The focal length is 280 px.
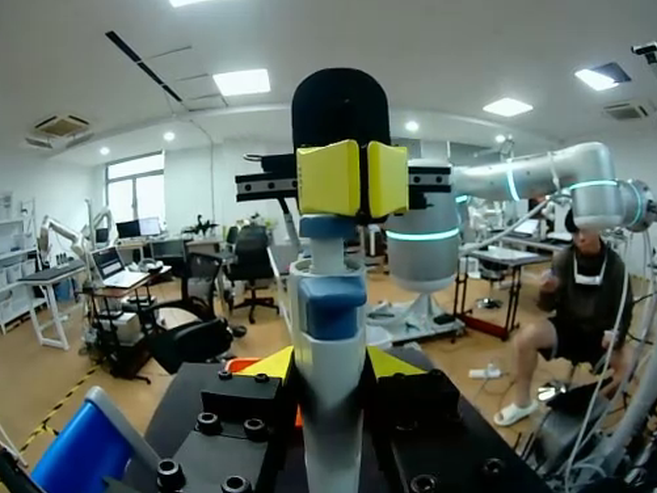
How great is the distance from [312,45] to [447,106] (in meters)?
2.555

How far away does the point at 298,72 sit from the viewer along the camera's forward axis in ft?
8.511

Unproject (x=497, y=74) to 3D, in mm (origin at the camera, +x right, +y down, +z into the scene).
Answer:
(1909, -1942, 2261)

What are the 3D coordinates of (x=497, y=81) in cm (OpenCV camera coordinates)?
(202.6, -196.7, 244.7)

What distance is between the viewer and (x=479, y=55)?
6.437 ft

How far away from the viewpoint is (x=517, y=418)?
1065mm

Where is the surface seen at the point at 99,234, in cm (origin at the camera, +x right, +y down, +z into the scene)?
(-475.3, -24.8, 432.1)

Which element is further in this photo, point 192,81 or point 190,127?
point 190,127

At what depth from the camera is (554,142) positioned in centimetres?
444.2

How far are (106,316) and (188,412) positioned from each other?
2240 mm

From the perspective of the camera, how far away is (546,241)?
98.11 inches

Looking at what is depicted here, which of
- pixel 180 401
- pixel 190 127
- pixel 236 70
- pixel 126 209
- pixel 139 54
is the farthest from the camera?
pixel 126 209

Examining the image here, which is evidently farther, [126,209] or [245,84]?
[126,209]

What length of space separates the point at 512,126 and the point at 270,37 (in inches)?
182.05

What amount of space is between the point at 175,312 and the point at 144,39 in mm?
2907

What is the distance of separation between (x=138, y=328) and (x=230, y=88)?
2703mm

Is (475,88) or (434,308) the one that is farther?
(475,88)

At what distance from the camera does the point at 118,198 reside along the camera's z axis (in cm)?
467.0

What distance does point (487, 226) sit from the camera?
416.6 centimetres

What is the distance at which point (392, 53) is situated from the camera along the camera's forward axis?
2.175m

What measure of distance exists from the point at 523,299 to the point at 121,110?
18.466ft

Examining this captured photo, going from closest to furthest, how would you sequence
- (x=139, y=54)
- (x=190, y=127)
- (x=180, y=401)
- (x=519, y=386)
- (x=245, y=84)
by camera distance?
(x=180, y=401)
(x=519, y=386)
(x=139, y=54)
(x=245, y=84)
(x=190, y=127)

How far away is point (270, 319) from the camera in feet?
9.454
